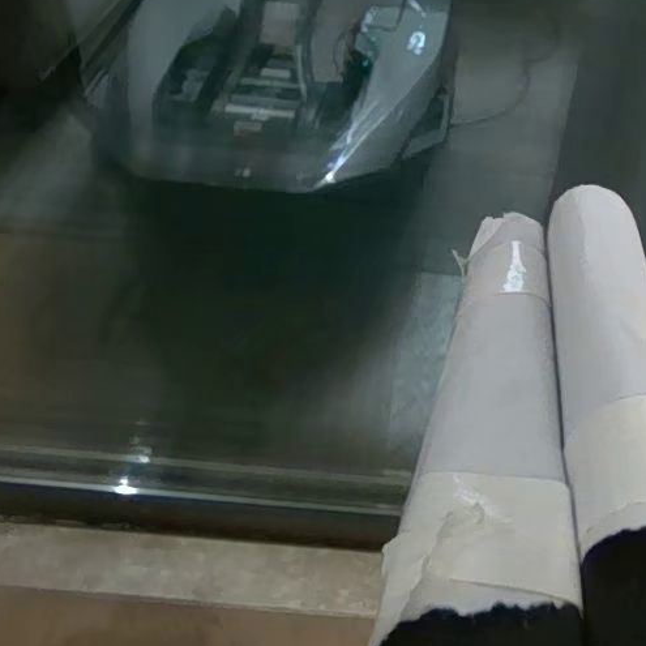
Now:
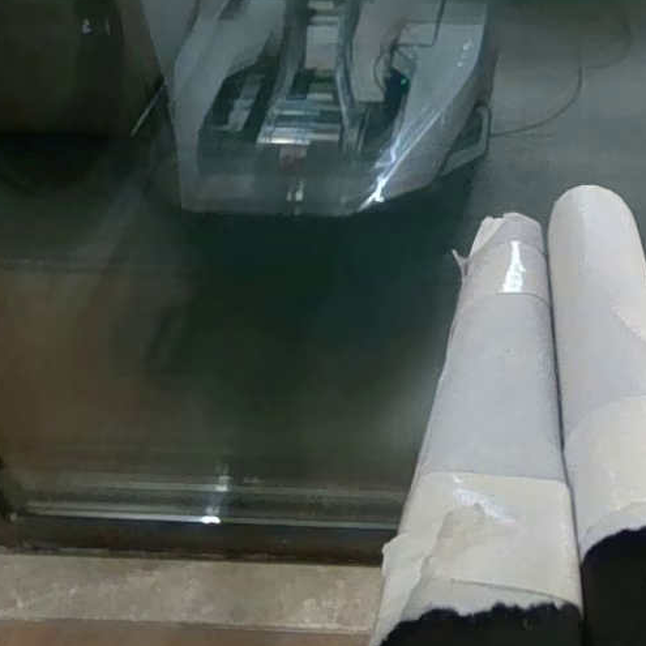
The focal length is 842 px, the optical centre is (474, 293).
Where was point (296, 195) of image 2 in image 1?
[244, 171]
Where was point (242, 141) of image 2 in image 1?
[195, 112]
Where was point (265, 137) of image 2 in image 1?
[219, 109]
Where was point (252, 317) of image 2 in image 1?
[179, 285]
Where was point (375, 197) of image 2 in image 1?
[330, 177]
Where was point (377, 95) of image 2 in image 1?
[337, 76]
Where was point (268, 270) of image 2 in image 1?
[202, 239]
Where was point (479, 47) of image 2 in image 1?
[442, 36]
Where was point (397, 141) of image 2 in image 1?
[356, 123]
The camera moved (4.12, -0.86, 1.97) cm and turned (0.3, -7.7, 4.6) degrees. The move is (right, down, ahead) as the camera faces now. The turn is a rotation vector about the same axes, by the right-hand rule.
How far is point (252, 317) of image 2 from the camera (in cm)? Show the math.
In image 1: (179, 285)
Lens distortion: small
With the camera's turn undone = (179, 285) rotated by (-0.3, 7.7, -4.6) degrees = (301, 308)
Shift in x = 301 - 252 = 49 px
Pixels from centre = 301 - 474 = -173 px
Depth = (focal length × move right - pixels from centre × move ahead) / shift = (842 × 4.12 - (-173) × 1.97) / 49 = (3469.04 - (-340.81)) / 49 = 3809.85 / 49 = 77.8 cm
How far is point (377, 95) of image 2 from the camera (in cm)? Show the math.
In image 1: (337, 76)
Lens distortion: small
With the camera's turn undone = (337, 76) rotated by (-0.3, 7.7, -4.6) degrees = (435, 91)
Shift in x = 435 - 377 = 58 px
Pixels from centre = 435 - 474 = -39 px
Depth = (focal length × move right - pixels from centre × move ahead) / shift = (842 × 4.12 - (-39) × 1.97) / 58 = (3469.04 - (-76.83)) / 58 = 3545.87 / 58 = 61.1 cm
